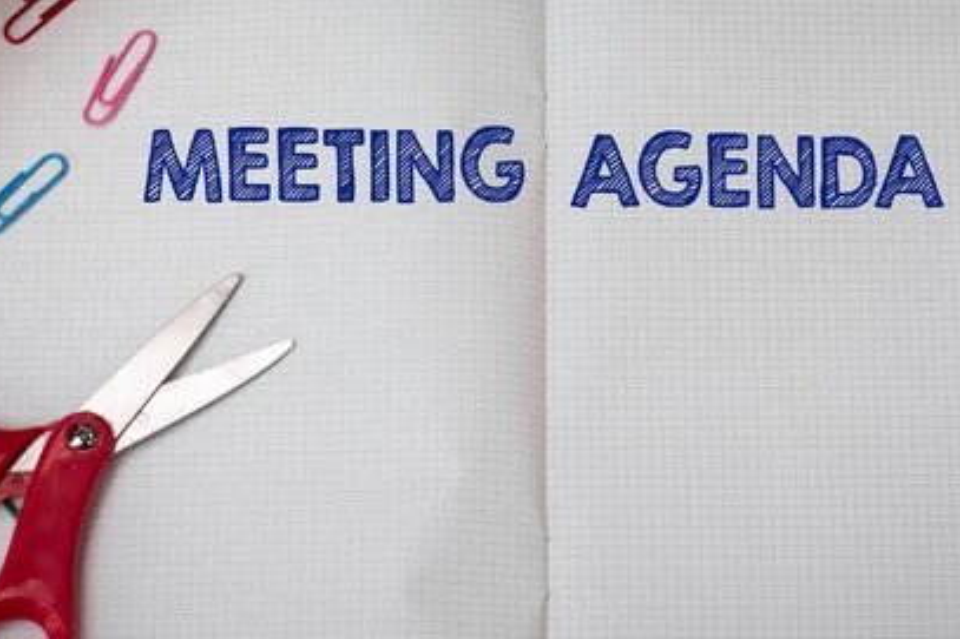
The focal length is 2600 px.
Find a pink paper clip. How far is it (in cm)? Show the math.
Position in the image: (112, 74)
Edge pixels: (88, 123), (149, 31)
Apparent span = sqrt((149 - 88)^2 + (123 - 31)^2) = 110 px
Real span: about 2.8 cm
Distance from the camera = focal length * real span / apparent span = 2600 * 2.8 / 110 = 66.2 cm
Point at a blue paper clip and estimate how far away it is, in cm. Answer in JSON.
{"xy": [12, 192], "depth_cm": 65.1}
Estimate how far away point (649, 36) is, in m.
0.66
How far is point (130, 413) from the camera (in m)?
0.63
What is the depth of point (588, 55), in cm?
66.0
